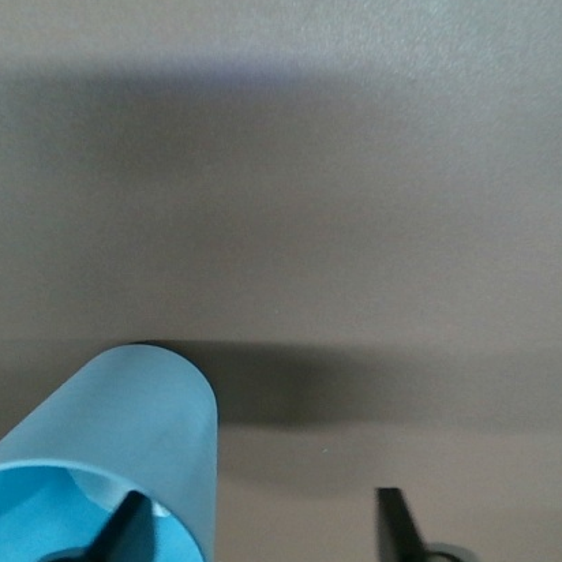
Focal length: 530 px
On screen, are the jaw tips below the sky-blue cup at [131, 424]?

Yes

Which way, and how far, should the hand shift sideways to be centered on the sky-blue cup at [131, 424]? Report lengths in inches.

Left by 1.5 inches

